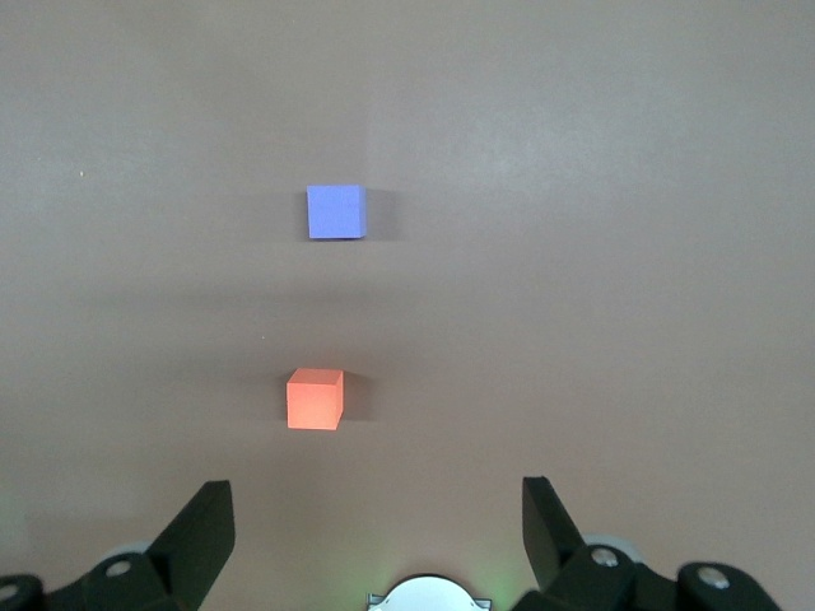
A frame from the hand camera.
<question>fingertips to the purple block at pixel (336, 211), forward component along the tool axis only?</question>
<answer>Around 0.42 m to go.</answer>
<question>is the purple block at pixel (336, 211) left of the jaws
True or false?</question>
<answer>True.</answer>
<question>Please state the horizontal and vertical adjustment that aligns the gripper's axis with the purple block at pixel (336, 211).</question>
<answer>Move the gripper 0.07 m to the left and 0.12 m up.</answer>
